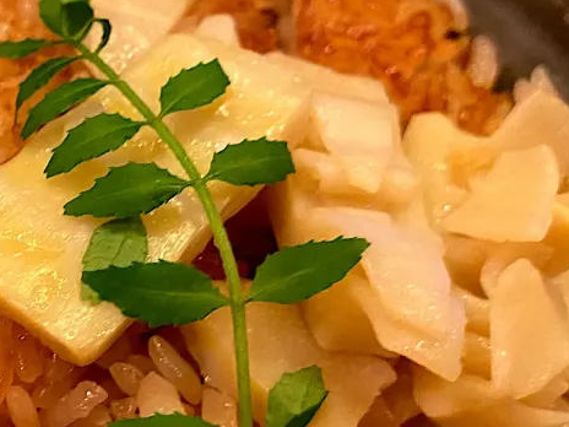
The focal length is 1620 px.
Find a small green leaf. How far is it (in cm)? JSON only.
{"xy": [157, 292], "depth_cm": 15.7}
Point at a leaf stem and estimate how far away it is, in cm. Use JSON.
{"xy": [216, 236], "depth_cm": 16.0}
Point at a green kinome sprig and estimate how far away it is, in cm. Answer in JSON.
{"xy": [145, 196], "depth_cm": 16.1}
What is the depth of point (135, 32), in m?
0.189
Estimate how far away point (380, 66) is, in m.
0.193
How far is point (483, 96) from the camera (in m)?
0.197
